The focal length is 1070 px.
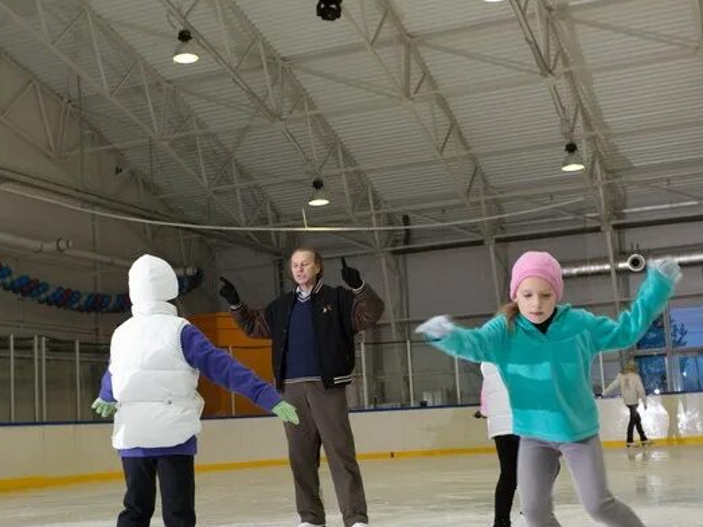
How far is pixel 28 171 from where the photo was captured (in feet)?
70.5

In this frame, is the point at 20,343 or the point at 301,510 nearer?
the point at 301,510

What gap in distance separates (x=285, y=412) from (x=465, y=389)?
736 inches

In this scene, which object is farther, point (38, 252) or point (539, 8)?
point (38, 252)

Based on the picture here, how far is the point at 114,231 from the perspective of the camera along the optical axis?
2530 cm

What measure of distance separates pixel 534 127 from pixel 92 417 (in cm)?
1084

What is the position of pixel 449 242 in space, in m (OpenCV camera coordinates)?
(2.50, -0.53, 27.42)

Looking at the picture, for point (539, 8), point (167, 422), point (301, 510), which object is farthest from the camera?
point (539, 8)

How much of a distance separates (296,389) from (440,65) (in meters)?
15.0

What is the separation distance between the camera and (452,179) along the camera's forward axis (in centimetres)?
2374

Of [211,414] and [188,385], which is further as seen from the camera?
[211,414]

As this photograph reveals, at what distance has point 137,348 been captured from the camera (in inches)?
144

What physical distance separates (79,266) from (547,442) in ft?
70.9

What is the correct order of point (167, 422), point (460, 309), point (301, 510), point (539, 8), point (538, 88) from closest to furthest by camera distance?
point (167, 422), point (301, 510), point (539, 8), point (538, 88), point (460, 309)

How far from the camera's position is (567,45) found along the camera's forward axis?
1957cm

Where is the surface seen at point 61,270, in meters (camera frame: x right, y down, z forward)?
(-6.47, 0.16, 23.49)

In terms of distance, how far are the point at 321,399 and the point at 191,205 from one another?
67.3 ft

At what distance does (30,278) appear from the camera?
21175 millimetres

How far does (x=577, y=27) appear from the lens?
19.1 metres

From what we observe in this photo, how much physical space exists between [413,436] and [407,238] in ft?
25.6

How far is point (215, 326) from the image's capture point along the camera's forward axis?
2507 centimetres

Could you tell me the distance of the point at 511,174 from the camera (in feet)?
81.0

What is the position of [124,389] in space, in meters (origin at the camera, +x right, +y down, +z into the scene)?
(-0.78, 0.43, 3.63)
